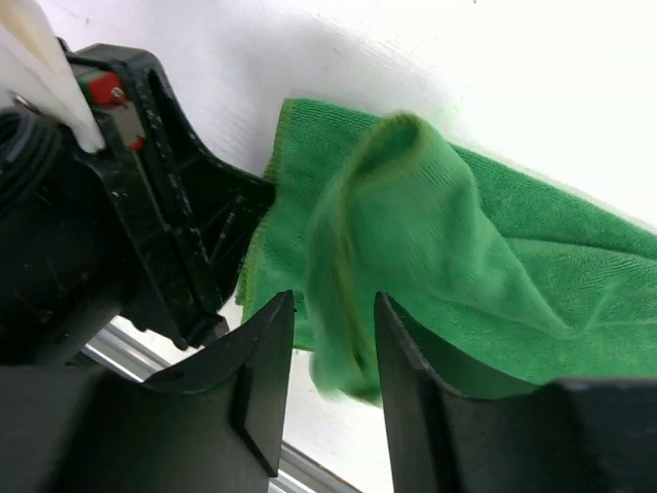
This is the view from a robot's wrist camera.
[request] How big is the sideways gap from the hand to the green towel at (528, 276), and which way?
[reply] 3.8in right
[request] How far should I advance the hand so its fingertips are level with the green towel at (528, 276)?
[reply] 1.4in
